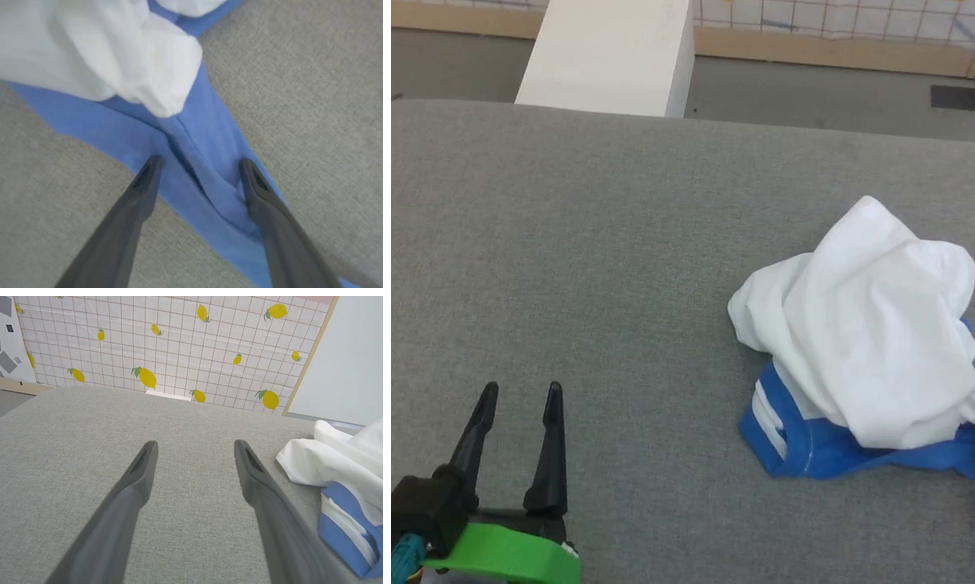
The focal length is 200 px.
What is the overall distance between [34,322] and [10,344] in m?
0.193

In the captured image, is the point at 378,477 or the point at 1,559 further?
the point at 378,477

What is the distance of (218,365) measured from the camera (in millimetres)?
846

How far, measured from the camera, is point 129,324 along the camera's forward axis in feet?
2.528

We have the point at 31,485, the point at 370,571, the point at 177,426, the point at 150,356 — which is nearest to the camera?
the point at 370,571

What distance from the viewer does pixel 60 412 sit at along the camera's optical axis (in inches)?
12.59

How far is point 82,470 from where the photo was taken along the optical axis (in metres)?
0.225

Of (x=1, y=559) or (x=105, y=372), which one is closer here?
(x=1, y=559)

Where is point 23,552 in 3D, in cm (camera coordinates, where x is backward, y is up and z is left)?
(-15.3, -9.2, 13.7)

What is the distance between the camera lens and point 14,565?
144 mm

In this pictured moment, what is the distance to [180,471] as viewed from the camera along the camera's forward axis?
0.802 feet

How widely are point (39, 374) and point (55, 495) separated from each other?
104.4cm

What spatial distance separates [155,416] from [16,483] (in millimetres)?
207

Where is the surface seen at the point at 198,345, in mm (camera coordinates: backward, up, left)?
(-799, 394, -29)

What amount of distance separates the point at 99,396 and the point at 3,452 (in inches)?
7.49

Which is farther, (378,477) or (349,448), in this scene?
(349,448)

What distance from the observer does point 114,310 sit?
2.436 ft

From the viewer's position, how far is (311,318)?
28.16 inches

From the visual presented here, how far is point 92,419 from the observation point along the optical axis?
0.310m

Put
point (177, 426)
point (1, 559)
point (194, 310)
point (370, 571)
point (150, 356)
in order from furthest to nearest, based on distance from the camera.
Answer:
point (150, 356) > point (194, 310) > point (177, 426) > point (370, 571) > point (1, 559)

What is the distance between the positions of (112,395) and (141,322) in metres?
0.529

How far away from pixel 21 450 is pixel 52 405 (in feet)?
0.418

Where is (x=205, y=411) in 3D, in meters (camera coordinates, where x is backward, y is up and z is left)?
(-0.391, 0.058, -0.027)
